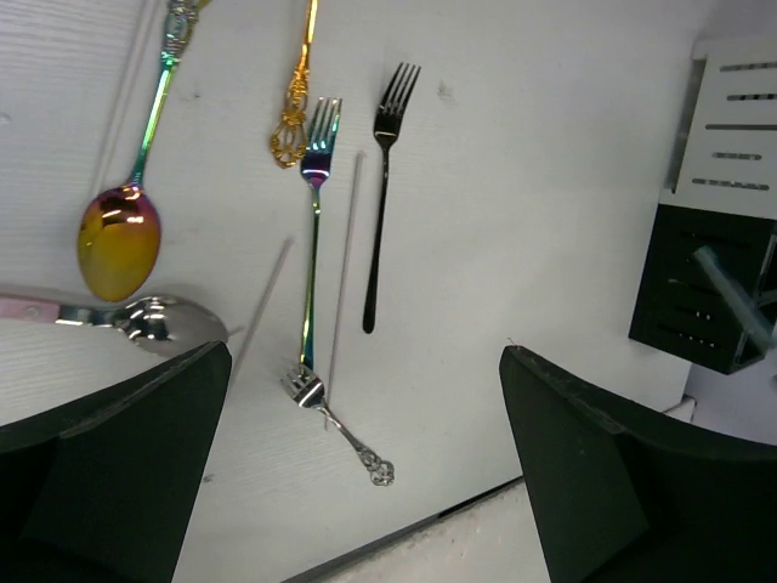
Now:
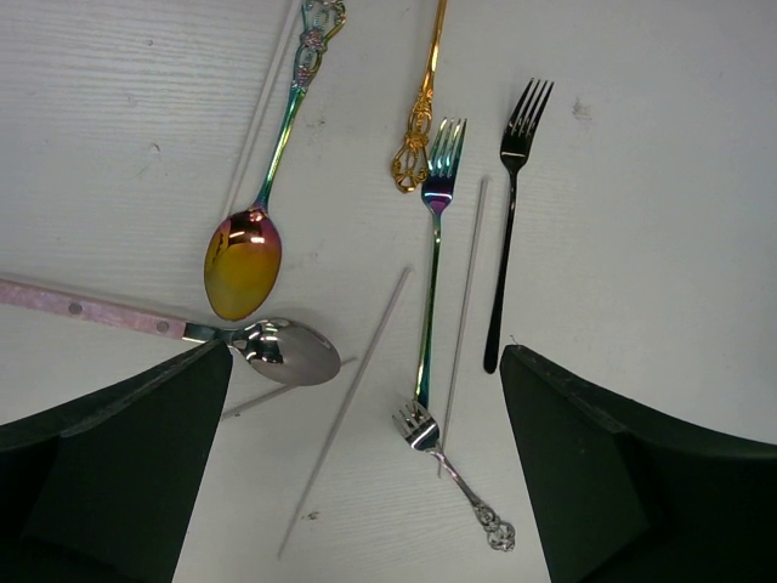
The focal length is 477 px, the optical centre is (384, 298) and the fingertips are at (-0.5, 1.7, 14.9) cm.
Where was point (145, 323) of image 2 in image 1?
[12, 309]
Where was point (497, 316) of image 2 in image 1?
[373, 283]
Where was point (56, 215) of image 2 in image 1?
out of view
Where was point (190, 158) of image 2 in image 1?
[47, 130]
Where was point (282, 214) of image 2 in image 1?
[159, 190]
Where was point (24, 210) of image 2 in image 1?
out of view
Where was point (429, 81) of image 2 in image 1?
[305, 61]
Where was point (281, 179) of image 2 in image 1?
[155, 154]
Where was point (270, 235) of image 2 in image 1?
[148, 213]
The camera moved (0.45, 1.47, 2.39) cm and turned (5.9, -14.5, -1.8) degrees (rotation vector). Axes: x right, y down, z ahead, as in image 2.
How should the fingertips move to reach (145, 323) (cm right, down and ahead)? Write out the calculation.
Same point in image 1: (12, 309)
Lens distortion: too large to triangulate
Estimated depth ≈ 27.6 cm
Right of the camera ≈ -14.0 cm
Down from the camera ≈ 1.5 cm
Offset = (right, down, depth) - fingertips = (-14.0, 1.5, 27.6) - (-0.5, 1.7, 14.9) = (-13.5, -0.2, 12.7) cm
Between the fingers? no
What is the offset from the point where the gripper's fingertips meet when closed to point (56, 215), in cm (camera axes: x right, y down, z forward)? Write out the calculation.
Same point in image 1: out of view, so can't triangulate
Estimated depth ≈ 25.6 cm
Right of the camera ≈ -17.9 cm
Down from the camera ≈ -4.5 cm
Offset = (right, down, depth) - fingertips = (-17.9, -4.5, 25.6) - (-0.5, 1.7, 14.9) = (-17.4, -6.2, 10.7) cm
Between the fingers? no
